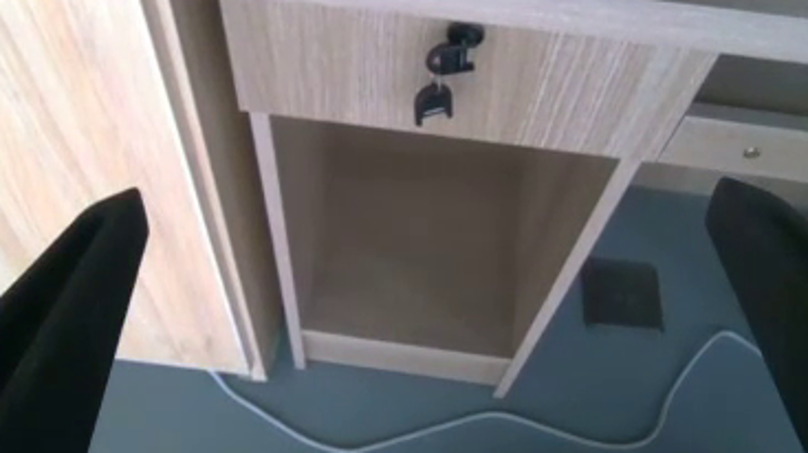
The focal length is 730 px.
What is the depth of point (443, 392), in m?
0.961
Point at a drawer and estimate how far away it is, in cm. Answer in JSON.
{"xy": [569, 93], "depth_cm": 45.3}
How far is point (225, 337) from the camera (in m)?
0.814
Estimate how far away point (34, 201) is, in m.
0.589
